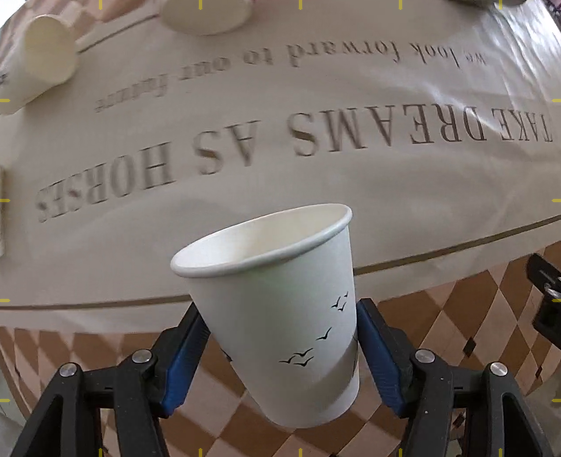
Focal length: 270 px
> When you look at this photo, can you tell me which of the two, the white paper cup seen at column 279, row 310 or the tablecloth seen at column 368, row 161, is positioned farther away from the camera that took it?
The tablecloth sits farther back.
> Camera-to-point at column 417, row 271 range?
Estimated at 160 millimetres.
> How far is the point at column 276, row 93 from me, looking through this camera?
Estimated at 159 millimetres.
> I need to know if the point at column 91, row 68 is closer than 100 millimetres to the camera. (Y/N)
N
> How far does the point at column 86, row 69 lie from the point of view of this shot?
160 millimetres, roughly.
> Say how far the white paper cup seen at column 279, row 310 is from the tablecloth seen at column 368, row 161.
That's roughly 120 millimetres.
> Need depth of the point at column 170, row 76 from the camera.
Depth: 159 millimetres.
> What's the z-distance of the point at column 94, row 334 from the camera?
167 millimetres.
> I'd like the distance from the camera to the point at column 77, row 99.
Somewhere near 161 millimetres.
